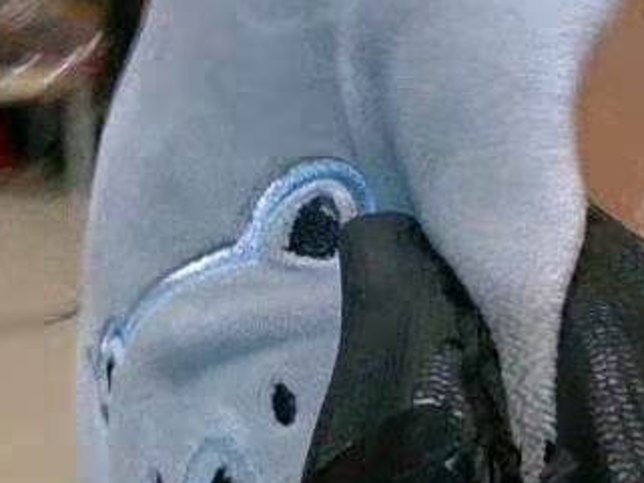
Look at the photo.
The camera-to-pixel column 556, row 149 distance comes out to seven centimetres.
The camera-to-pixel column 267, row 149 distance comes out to twelve centimetres.
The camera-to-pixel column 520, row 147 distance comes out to seven centimetres.
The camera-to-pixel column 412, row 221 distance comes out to eight centimetres.
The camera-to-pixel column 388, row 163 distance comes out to ten centimetres.
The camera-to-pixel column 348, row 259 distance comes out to eight centimetres.
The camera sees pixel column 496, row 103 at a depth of eight centimetres.
